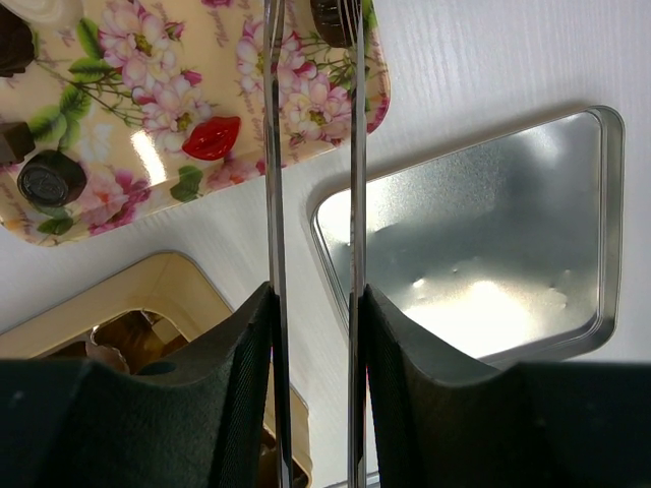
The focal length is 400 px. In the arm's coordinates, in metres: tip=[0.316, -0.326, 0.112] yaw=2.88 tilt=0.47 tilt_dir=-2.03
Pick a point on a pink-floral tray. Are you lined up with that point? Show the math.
Pink-floral tray: at (122, 61)
Spot straight below the gripper: (302, 211)
Gap right in the image: about -0.085 m
Gap up in the image: about 0.081 m
Image right, in the arm's axes = (cos(yaw), sin(yaw)) = (cos(2.88), sin(2.88)) = (-0.966, 0.259)
Image up, in the arm's axes = (-sin(yaw), cos(yaw)) = (-0.259, -0.966)
Move = gap right * image right + gap up * image up = -0.085 * (-0.966, 0.259) + 0.081 * (-0.259, -0.966) = (0.061, -0.100) m
Goal = tip + move = (0.316, -0.326) + (0.061, -0.100) = (0.377, -0.426) m
Length of the move = sqrt(0.061^2 + (-0.100)^2) = 0.117 m
Lined up (within 0.02 m)? 0.117 >= 0.02, so no
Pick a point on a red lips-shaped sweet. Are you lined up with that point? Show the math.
Red lips-shaped sweet: at (212, 137)
Spot straight below the gripper: (302, 211)
Gap right in the image: about -0.046 m
Gap up in the image: about 0.046 m
Image right, in the arm's axes = (cos(yaw), sin(yaw)) = (cos(2.88), sin(2.88)) = (-0.966, 0.259)
Image up, in the arm's axes = (-sin(yaw), cos(yaw)) = (-0.259, -0.966)
Move = gap right * image right + gap up * image up = -0.046 * (-0.966, 0.259) + 0.046 * (-0.259, -0.966) = (0.033, -0.056) m
Goal = tip + move = (0.316, -0.326) + (0.033, -0.056) = (0.349, -0.382) m
Length of the move = sqrt(0.033^2 + (-0.056)^2) = 0.065 m
Lined up (within 0.02 m)? 0.065 >= 0.02, so no
